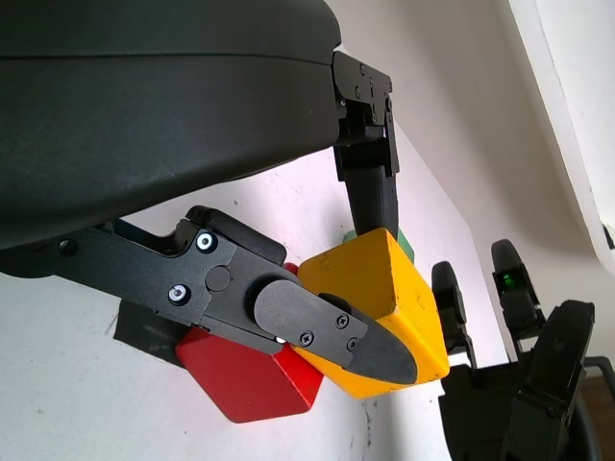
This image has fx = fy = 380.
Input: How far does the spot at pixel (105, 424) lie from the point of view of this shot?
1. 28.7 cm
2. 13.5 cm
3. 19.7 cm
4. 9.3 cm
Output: 2. 13.5 cm
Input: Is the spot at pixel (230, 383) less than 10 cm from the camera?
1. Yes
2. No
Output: 2. No
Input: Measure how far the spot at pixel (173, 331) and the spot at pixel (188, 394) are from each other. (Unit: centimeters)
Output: 2.8 cm.
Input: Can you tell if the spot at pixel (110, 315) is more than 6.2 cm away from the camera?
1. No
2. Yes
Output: 2. Yes
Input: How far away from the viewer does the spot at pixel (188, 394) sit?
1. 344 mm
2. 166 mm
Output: 2. 166 mm
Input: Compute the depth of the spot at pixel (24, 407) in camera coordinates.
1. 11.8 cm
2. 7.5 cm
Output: 1. 11.8 cm
